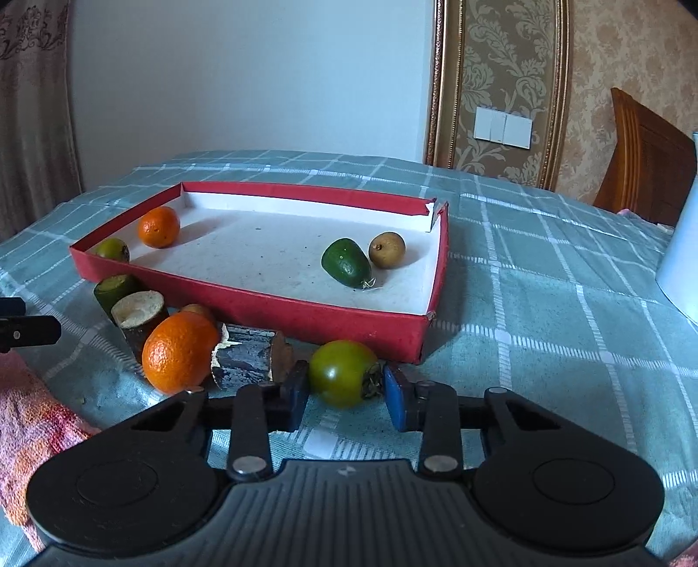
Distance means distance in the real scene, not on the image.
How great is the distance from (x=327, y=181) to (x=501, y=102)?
0.59m

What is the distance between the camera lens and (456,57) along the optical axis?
2.064ft

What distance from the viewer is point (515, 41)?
585 mm

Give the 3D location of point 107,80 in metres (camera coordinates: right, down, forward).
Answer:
(-0.812, -0.716, 0.709)

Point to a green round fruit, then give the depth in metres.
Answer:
[344, 372], 0.137 metres

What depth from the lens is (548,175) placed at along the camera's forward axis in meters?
0.79

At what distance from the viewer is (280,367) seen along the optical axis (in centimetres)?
14.9

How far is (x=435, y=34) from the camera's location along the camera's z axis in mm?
602

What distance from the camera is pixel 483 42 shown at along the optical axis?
0.60 metres

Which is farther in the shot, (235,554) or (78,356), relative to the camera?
(78,356)

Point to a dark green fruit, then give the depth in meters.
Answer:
[346,261], 0.229 meters

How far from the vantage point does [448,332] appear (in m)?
0.20

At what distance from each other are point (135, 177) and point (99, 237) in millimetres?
396

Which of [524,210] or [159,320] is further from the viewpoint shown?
[524,210]

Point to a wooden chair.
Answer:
[645,156]

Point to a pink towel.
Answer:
(31, 419)

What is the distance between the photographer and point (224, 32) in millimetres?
673

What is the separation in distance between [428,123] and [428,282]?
2.191ft

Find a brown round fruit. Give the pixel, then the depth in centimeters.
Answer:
(386, 249), 25.0 centimeters

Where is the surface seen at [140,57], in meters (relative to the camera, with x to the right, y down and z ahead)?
(-0.659, -0.749, 0.686)

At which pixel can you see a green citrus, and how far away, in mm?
[112,249], 225 mm

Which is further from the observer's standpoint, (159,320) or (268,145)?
(268,145)

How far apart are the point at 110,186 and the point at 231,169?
0.896ft
